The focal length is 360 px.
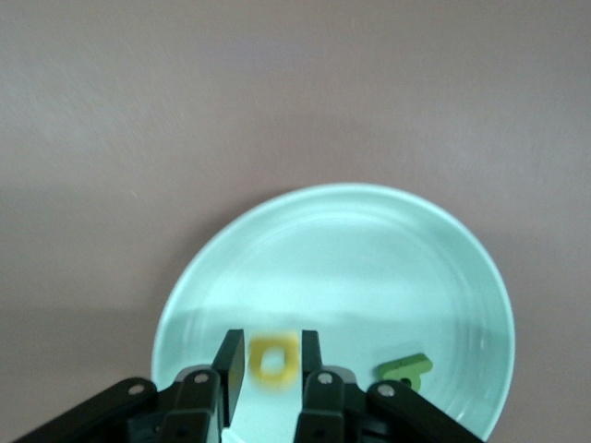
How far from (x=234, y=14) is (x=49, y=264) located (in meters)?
0.165

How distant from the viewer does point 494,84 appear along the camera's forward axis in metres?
0.210

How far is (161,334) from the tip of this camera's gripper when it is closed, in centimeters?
5.7

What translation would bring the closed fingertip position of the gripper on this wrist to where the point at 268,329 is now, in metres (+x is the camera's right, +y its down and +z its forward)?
(-0.006, 0.001, 0.040)

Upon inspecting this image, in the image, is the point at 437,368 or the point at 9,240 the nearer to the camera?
the point at 9,240

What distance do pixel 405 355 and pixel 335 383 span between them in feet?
0.392

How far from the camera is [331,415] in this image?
94 millimetres

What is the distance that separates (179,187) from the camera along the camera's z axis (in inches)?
7.59

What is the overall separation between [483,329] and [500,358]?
0.018 metres

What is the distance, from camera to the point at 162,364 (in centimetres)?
17.8

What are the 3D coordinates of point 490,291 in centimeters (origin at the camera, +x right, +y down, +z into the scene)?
(10.8, 3.8, 20.0)

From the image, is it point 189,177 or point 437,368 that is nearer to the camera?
point 189,177

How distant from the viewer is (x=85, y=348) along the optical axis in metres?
0.196

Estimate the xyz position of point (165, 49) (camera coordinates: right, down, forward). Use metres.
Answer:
(-0.068, -0.090, 0.183)

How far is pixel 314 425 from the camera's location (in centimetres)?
9.0

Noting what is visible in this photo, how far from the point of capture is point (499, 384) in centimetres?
20.6

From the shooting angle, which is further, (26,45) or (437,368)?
(437,368)

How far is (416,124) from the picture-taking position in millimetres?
206

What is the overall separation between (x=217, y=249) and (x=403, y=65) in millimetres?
145

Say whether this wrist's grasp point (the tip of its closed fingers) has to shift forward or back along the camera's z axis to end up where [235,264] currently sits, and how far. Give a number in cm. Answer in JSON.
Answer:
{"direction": "forward", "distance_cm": 2.6}

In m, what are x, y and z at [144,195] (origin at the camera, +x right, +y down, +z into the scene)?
(-0.082, -0.015, 0.191)

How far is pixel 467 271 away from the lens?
20.1 cm

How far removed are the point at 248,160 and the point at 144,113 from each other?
5.9 cm

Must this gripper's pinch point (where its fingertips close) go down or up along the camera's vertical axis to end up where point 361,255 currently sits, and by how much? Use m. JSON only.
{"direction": "up", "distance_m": 0.041}
